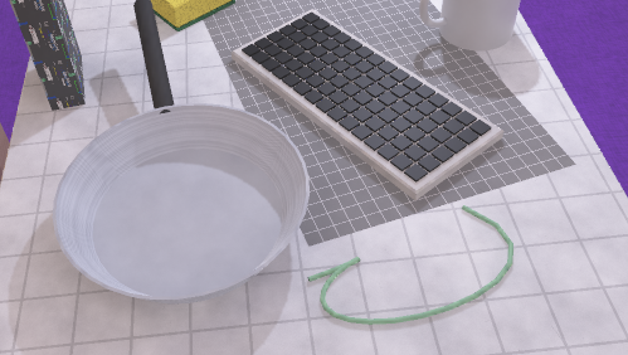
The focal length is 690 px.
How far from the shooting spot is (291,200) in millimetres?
663

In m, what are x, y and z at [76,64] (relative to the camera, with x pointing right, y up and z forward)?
(-0.274, 0.130, 0.779)

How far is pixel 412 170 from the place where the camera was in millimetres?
692

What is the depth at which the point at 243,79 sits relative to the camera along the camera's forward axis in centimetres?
81.4

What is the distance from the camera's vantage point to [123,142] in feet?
2.317

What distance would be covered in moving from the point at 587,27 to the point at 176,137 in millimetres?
1524

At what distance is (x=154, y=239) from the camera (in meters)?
0.653

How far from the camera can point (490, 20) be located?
0.811m

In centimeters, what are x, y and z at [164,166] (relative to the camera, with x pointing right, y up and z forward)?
(-15.7, 1.1, 71.7)

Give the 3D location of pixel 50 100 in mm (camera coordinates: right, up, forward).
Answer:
(-301, 89, 771)

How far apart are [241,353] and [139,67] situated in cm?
41.0

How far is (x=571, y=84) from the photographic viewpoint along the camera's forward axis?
5.790 feet

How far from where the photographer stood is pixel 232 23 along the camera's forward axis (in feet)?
2.921

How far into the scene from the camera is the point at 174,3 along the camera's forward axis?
0.857 metres

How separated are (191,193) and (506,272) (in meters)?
0.307
